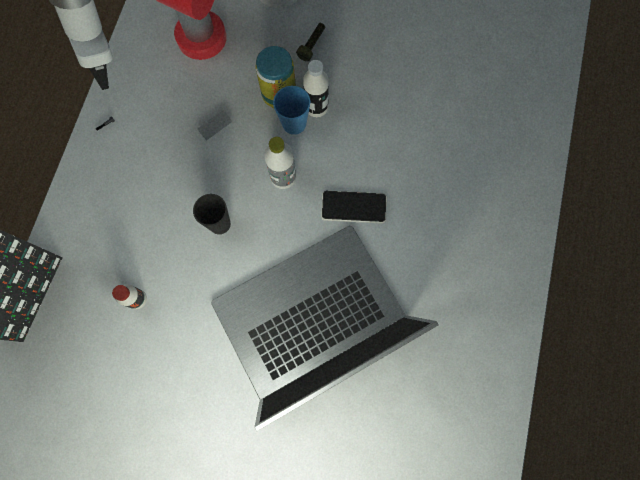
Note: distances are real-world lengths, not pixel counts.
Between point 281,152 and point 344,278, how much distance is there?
295 millimetres

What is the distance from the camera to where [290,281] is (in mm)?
1093

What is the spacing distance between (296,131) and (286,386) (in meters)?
0.558

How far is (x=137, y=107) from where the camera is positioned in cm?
121.3

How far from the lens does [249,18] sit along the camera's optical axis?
127.1 cm

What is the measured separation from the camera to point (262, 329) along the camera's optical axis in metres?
1.067

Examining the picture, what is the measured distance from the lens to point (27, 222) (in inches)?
79.34

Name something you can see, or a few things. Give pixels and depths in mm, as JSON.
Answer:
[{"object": "phone", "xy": [354, 206], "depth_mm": 1138}, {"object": "laptop", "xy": [313, 323], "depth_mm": 1069}]

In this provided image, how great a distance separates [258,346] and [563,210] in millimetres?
1471

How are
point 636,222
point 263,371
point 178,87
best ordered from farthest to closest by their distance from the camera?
point 636,222
point 178,87
point 263,371

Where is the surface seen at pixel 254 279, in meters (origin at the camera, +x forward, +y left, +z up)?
(1.095, 0.139, -0.084)

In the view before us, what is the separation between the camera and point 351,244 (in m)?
1.112

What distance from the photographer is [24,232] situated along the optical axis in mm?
2005

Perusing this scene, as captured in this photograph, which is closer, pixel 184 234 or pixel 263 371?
pixel 263 371

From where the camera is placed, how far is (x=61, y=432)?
3.388 ft

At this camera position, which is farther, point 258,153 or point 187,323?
point 258,153

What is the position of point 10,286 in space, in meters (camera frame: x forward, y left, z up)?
(0.981, 0.589, -0.089)

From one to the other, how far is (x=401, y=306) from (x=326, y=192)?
29.8 centimetres
